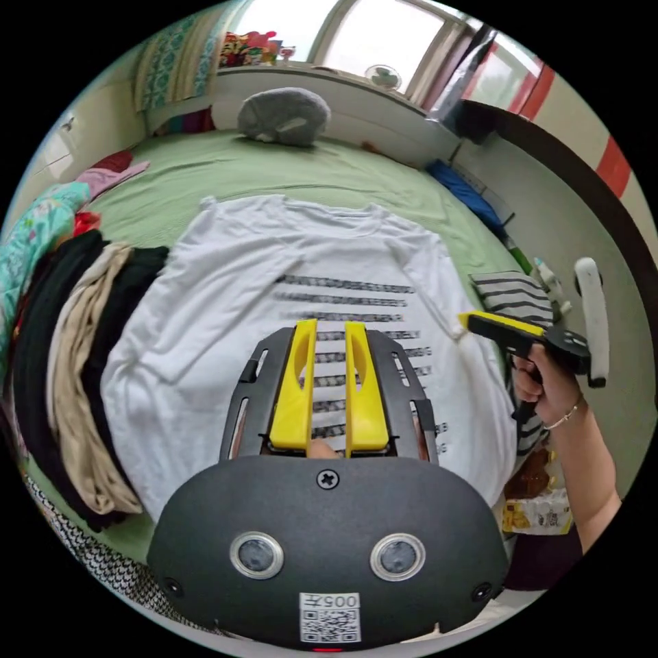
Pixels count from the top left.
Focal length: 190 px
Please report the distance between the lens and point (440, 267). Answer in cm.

37.6 centimetres.

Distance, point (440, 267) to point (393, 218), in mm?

160 millimetres.

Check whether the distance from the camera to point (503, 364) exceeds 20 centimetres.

Yes.

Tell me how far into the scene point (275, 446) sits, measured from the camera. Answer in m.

0.063 metres.

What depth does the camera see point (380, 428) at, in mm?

67 millimetres.

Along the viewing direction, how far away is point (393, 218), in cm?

39.6 centimetres.

